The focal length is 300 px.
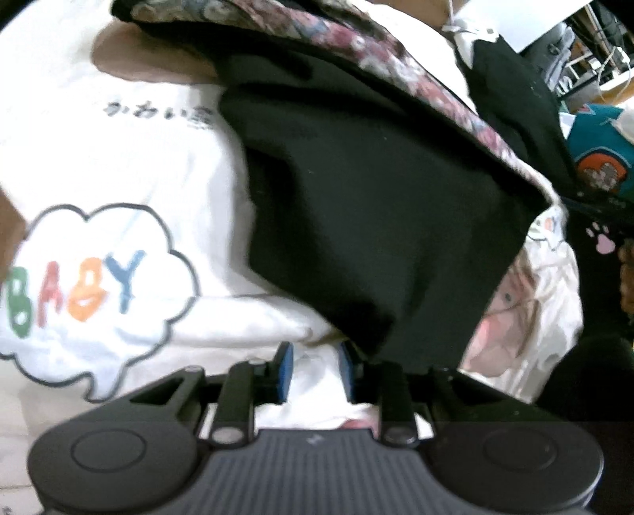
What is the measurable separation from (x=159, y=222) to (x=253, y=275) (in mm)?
75

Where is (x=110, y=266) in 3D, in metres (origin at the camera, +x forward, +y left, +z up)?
(0.156, 0.134, 0.006)

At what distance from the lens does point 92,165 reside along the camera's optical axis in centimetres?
15.8

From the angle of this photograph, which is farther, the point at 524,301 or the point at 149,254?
the point at 524,301

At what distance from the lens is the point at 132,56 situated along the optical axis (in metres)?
0.177

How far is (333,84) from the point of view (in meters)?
0.184

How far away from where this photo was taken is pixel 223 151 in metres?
0.197

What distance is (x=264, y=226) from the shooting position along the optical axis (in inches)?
7.29

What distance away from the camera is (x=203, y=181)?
18.9cm

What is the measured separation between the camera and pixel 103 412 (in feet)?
0.183

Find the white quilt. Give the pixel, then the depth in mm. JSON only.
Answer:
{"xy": [131, 159], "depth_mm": 170}

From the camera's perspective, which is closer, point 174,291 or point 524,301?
point 174,291

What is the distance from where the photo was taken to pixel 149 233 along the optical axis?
0.170 m

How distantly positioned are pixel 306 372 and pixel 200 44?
0.291 metres

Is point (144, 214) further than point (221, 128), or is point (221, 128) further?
point (221, 128)

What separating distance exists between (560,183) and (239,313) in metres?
0.592

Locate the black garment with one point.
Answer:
(377, 222)

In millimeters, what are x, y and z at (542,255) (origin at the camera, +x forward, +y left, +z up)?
(332, -327, 29)

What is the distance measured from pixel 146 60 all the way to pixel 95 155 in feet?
0.372
